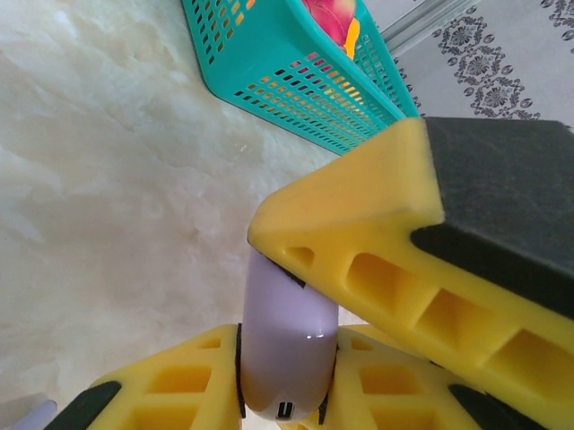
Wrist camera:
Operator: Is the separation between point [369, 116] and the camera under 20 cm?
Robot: No
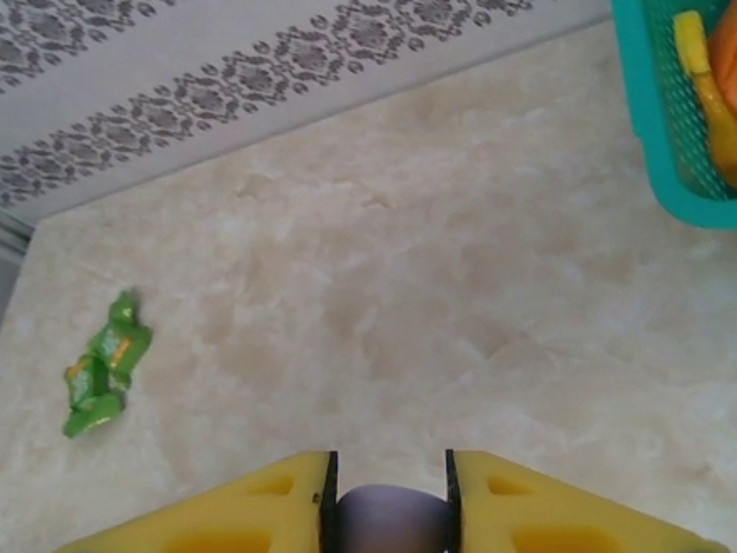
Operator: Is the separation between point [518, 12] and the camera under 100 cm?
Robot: Yes
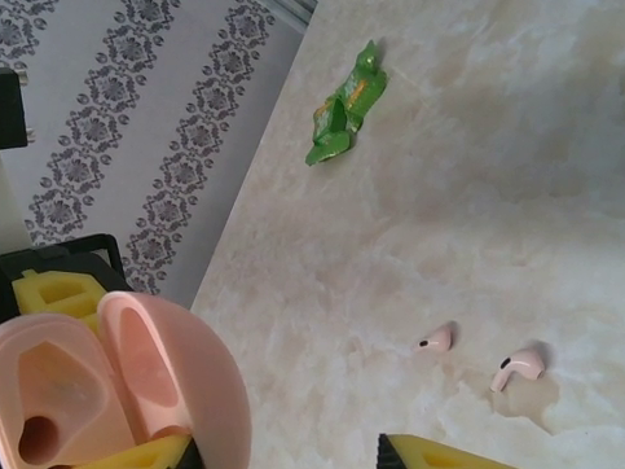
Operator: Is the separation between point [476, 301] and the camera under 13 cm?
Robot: No
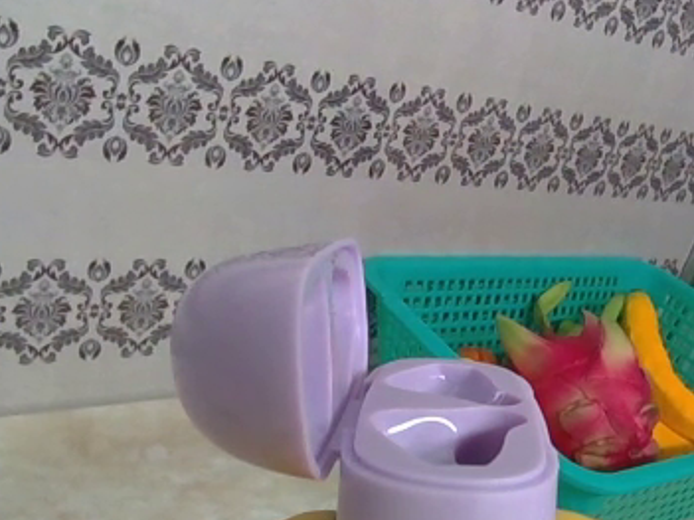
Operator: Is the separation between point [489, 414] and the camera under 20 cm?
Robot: Yes
